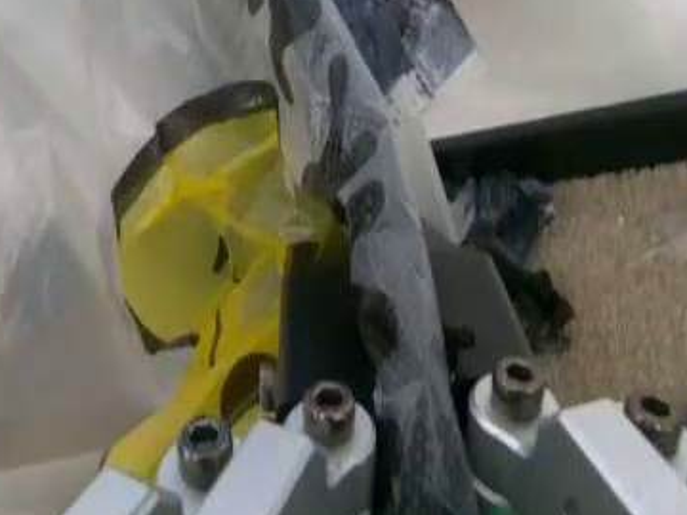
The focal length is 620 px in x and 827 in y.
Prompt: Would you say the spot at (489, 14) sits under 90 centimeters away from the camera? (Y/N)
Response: Y

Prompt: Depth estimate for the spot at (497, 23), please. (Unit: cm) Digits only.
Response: 44.9

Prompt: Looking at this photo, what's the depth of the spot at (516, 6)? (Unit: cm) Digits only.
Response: 44.0

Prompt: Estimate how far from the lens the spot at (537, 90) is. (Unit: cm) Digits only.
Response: 48.2

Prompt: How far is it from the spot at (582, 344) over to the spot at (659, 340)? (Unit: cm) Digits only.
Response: 4.8

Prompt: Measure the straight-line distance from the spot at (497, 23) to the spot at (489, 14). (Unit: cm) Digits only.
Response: 0.9

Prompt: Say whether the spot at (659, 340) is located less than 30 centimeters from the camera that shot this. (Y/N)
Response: N

